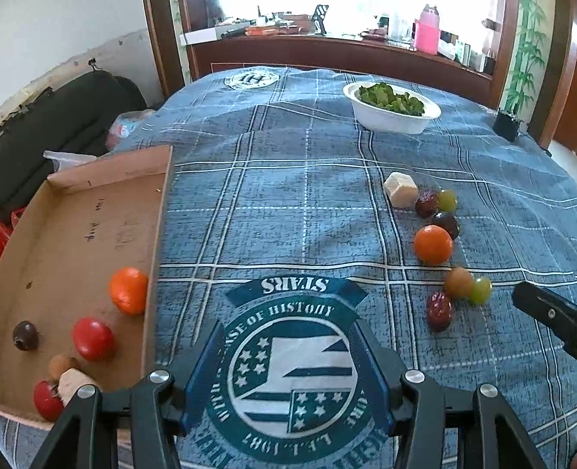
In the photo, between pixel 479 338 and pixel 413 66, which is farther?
pixel 413 66

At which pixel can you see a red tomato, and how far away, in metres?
(93, 339), 0.135 metres

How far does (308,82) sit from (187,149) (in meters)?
0.341

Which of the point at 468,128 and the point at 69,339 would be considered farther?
the point at 468,128

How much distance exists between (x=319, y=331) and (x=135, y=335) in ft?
0.440

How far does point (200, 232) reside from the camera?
23.7 centimetres

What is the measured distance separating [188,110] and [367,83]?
320mm

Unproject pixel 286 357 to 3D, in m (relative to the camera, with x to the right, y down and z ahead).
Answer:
(-0.001, 0.079, 0.159)

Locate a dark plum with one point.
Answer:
(25, 336)

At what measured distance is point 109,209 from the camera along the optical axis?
25.4 centimetres

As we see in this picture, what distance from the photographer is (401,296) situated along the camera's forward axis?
186 mm

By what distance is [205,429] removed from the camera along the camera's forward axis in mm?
126

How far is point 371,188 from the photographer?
0.891 feet

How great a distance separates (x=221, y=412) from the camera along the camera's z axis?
0.133 m

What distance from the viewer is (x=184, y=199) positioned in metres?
0.271

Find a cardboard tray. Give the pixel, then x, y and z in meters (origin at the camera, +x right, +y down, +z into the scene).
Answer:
(74, 239), at (-0.232, 0.000, 0.222)

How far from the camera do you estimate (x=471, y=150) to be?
334 millimetres

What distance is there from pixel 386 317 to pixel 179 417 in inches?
6.11

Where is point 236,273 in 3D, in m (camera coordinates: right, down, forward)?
(-0.040, 0.030, 0.205)

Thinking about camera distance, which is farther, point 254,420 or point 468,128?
point 468,128
